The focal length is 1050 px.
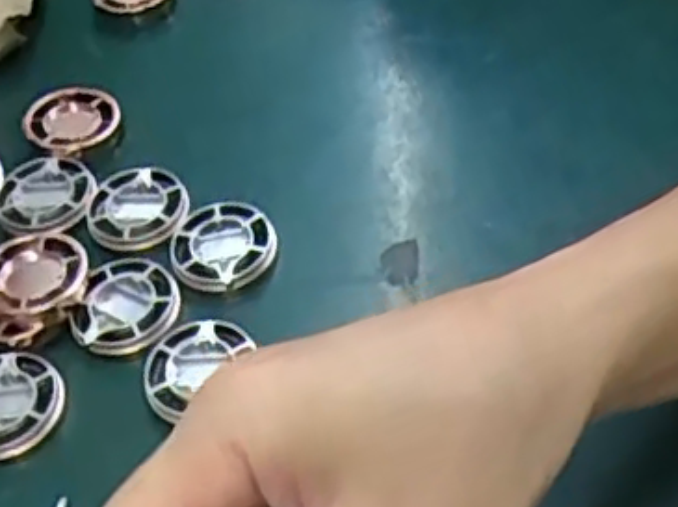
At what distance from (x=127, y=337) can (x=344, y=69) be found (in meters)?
0.164

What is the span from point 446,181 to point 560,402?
8.11 inches

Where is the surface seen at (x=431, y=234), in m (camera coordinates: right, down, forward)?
(0.036, -0.007, 0.409)

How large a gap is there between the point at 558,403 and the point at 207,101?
0.902 ft

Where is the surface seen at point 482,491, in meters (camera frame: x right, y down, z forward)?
(0.030, 0.050, 0.219)

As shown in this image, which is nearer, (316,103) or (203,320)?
(203,320)

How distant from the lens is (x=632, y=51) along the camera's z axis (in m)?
0.472

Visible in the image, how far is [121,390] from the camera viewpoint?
376 mm

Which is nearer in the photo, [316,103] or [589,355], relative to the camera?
[589,355]

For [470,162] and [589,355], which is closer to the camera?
[589,355]

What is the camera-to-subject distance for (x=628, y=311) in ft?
0.800

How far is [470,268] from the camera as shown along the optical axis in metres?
0.402

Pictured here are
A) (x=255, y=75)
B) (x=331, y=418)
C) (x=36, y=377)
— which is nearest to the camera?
(x=331, y=418)

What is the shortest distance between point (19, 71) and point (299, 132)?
0.439 ft

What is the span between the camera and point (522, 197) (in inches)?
16.61

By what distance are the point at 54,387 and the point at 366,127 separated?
6.52 inches

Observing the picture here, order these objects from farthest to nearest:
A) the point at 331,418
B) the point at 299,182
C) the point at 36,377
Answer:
the point at 299,182 > the point at 36,377 > the point at 331,418

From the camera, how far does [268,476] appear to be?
0.221 meters

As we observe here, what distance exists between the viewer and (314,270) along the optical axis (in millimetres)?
396

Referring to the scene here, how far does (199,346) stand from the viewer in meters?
0.376

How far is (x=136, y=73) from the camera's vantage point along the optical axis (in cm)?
48.1

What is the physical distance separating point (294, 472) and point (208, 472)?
18 millimetres

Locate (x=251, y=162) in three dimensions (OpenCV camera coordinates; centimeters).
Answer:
(-3.6, -3.8, 43.7)
